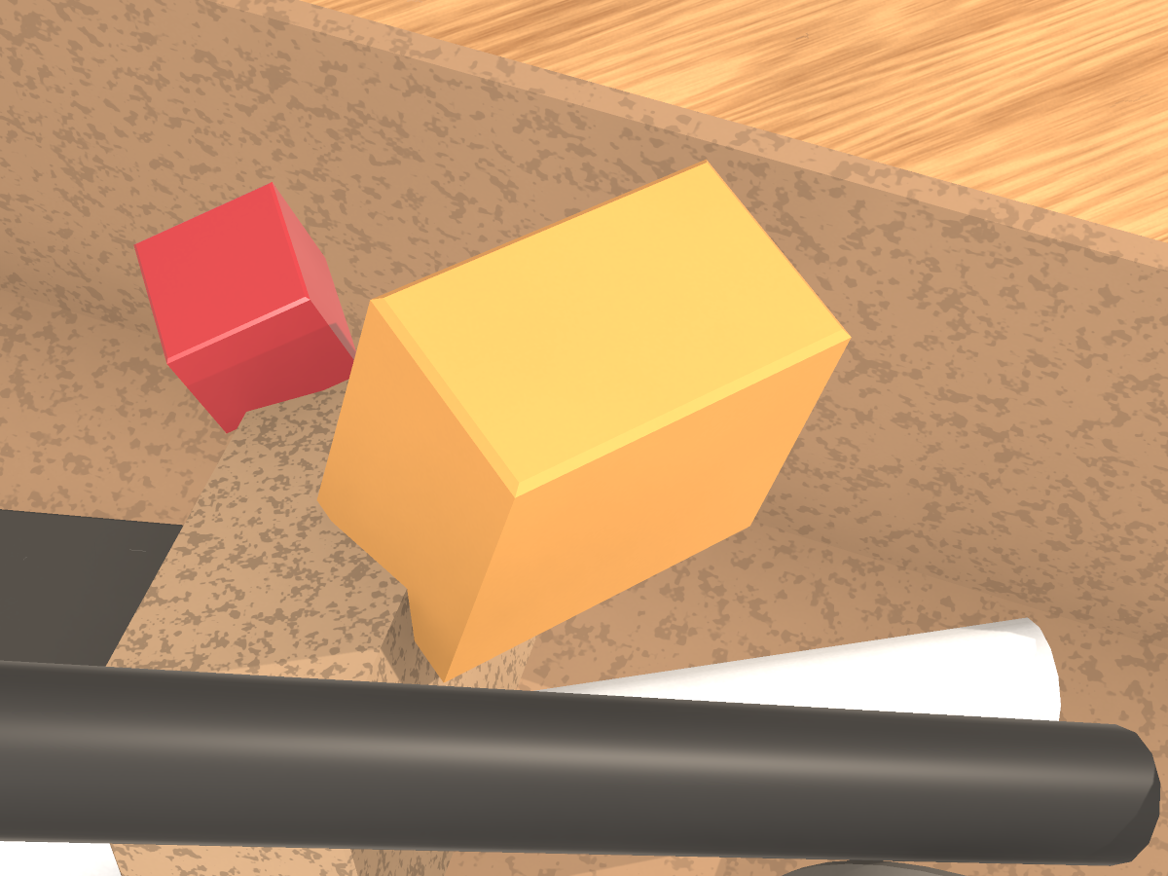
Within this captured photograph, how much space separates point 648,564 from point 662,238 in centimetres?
6.1

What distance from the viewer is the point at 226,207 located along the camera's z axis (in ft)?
1.487

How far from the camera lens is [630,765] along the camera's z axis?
390 mm

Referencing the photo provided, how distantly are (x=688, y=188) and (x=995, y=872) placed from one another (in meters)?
0.167

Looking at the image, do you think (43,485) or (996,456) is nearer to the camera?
(996,456)

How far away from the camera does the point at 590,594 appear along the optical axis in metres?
0.431

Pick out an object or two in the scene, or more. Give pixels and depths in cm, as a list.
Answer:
- block (574, 412): 38.5 cm

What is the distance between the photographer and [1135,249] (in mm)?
443

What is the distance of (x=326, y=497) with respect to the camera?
43.3 centimetres

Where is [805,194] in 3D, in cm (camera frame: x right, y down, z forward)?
(4.0, -4.4, 45.7)

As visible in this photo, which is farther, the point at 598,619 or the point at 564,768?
the point at 598,619

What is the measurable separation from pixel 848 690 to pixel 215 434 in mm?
164

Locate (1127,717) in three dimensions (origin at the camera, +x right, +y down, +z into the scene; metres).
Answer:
(0.112, 0.058, 0.523)

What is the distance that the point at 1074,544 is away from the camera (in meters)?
0.514

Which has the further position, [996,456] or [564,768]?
[996,456]

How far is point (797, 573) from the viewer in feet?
1.776

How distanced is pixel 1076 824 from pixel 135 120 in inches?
9.08

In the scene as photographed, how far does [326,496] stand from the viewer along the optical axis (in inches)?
17.02
